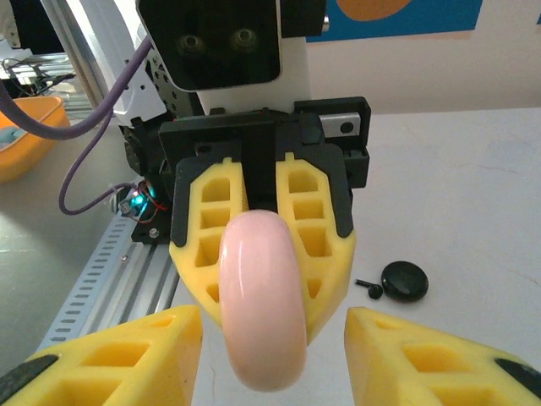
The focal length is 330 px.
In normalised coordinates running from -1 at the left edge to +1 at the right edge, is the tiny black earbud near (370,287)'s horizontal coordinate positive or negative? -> positive
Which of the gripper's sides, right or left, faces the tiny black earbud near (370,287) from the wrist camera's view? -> right
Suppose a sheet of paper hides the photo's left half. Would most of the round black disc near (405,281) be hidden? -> no
